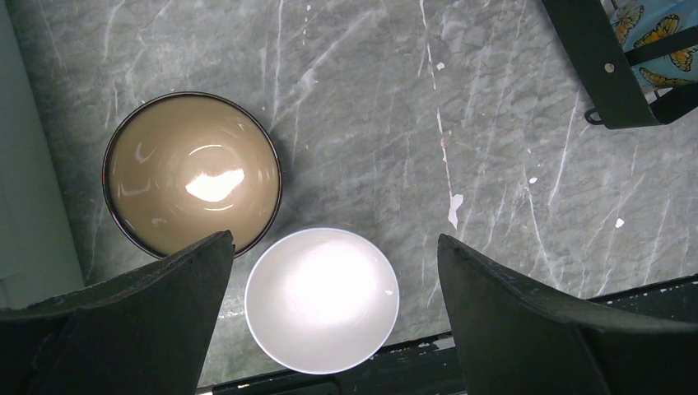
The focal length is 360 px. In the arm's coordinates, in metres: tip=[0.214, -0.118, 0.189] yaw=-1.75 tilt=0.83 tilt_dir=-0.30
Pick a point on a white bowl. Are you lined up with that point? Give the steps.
White bowl: pixel (321, 292)
Where the gripper would land if lowered vertically: (317, 206)
Gap right in the image ≈ 0.003 m
Gap up in the image ≈ -0.077 m
Image right, in the arm's axes = (cos(yaw), sin(yaw)) = (cos(-1.75), sin(-1.75)) = (-0.178, -0.984)
Image up, in the arm's axes = (-sin(yaw), cos(yaw)) = (0.984, -0.178)
Move = gap right × image right + gap up × image up = 0.003 × (-0.178, -0.984) + (-0.077) × (0.984, -0.178) = (-0.076, 0.011) m
Target = tip + move = (0.214, -0.118) + (-0.076, 0.011) = (0.138, -0.107) m
Distance to move = √((-0.076)² + 0.011²) = 0.077 m
Lined up (within 0.02 m)? 0.077 ≥ 0.02, so no
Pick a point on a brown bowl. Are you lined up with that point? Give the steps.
Brown bowl: pixel (193, 170)
Where the gripper would land if lowered vertically: (317, 206)
Gap right in the image ≈ -0.104 m
Gap up in the image ≈ 0.032 m
Image right, in the arm's axes = (cos(yaw), sin(yaw)) = (cos(-1.75), sin(-1.75)) = (-0.178, -0.984)
Image up, in the arm's axes = (-sin(yaw), cos(yaw)) = (0.984, -0.178)
Move = gap right × image right + gap up × image up = -0.104 × (-0.178, -0.984) + 0.032 × (0.984, -0.178) = (0.050, 0.097) m
Target = tip + move = (0.214, -0.118) + (0.050, 0.097) = (0.264, -0.021) m
Distance to move = √(0.050² + 0.097²) = 0.109 m
Lined up (within 0.02 m)? 0.109 ≥ 0.02, so no
